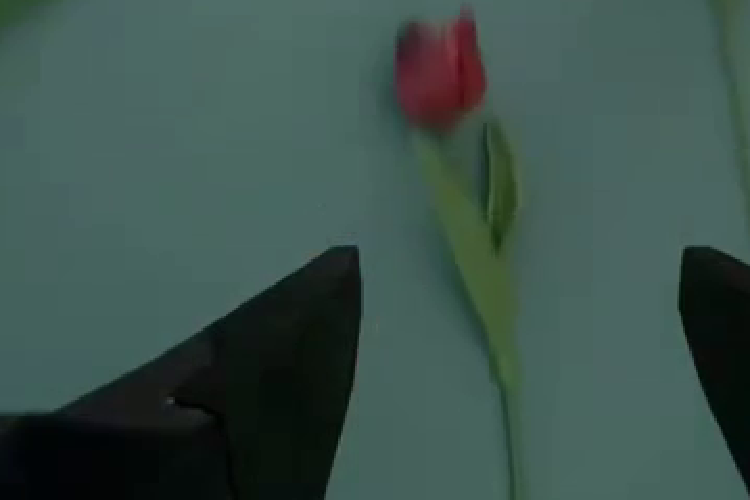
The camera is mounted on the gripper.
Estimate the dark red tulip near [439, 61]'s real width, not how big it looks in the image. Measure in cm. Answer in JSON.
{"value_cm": 3.7}
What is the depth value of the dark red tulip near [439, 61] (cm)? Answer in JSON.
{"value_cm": 27.8}
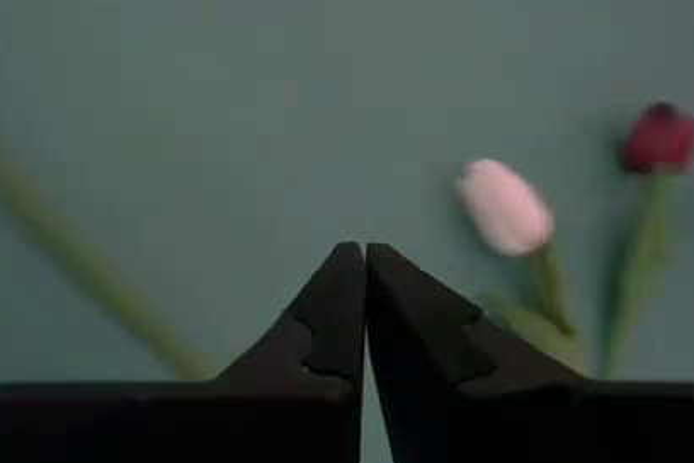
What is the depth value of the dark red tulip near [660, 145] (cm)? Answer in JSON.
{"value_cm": 31.8}
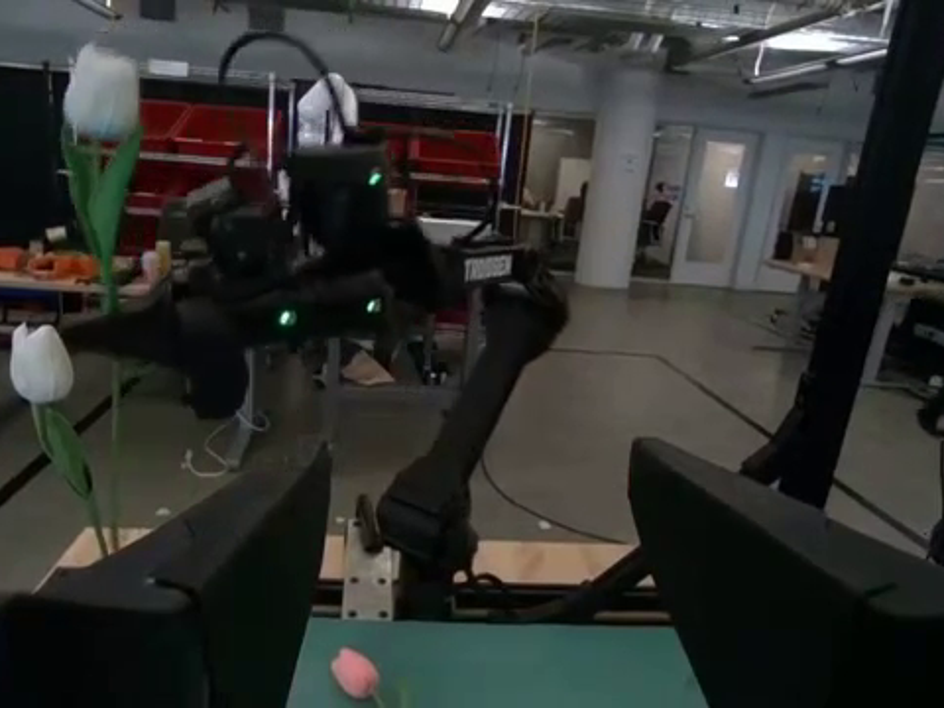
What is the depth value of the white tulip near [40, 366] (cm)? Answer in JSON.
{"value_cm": 36.3}
